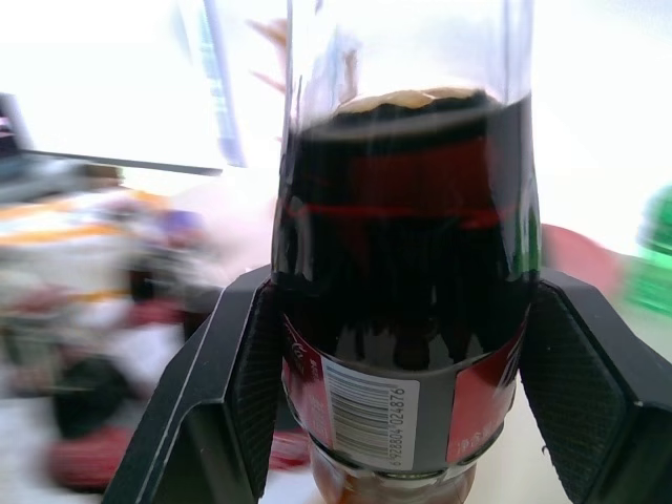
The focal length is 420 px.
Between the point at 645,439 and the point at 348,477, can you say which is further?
the point at 348,477

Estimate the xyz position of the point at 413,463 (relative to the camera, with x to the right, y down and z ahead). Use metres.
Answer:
(0.015, 0.038, 0.073)

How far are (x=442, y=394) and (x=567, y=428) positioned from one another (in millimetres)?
21

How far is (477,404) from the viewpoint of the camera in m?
0.070

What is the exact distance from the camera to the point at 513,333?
0.069 meters

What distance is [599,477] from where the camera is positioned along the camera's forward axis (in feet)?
0.199

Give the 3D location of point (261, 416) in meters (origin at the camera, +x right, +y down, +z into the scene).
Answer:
(-0.012, 0.027, 0.069)

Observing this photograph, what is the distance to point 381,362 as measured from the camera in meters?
0.065

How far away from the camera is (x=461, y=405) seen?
0.226 ft

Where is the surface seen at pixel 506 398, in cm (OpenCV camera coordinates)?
(3.2, 2.7, 7.6)

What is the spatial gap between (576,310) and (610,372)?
0.011 meters

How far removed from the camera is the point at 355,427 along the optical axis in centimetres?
7.2

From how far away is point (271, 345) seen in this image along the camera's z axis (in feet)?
0.246

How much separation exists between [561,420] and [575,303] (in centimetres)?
2.0

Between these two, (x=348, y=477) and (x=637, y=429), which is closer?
(x=637, y=429)

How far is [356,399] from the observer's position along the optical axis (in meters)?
0.070

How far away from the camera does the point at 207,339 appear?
0.066 meters

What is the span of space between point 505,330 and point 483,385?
0.010m

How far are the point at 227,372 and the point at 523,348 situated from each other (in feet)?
0.185

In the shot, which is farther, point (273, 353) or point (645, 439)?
point (273, 353)

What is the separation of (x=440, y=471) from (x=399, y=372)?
0.083 ft
